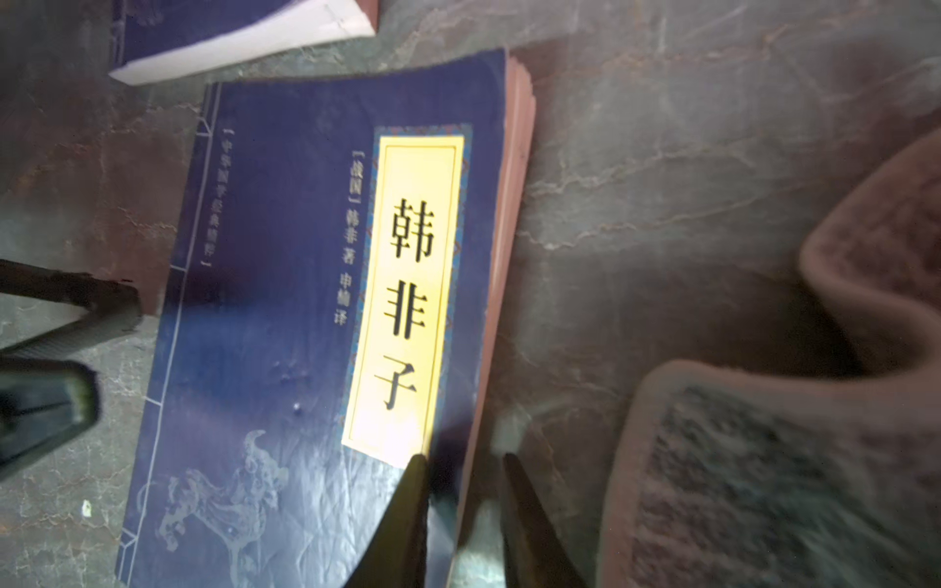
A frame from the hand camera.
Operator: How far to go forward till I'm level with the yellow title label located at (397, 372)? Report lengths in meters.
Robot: 0.017
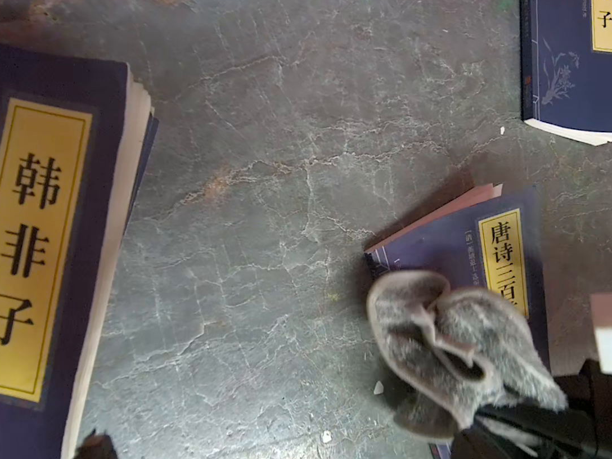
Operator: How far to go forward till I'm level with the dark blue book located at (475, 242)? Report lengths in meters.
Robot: 0.191
